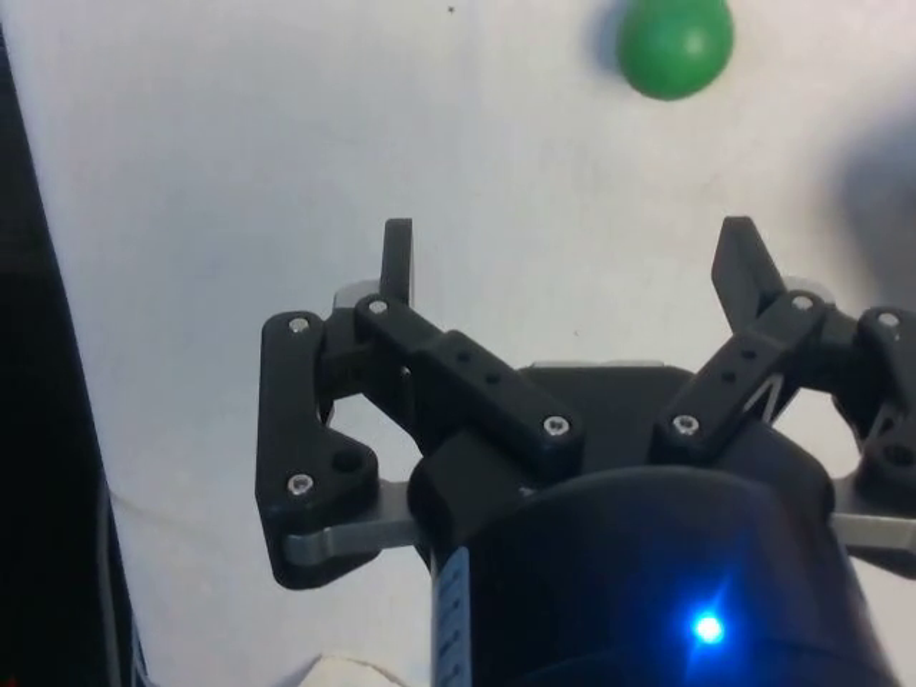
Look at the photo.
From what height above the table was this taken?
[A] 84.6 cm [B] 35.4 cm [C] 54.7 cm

B

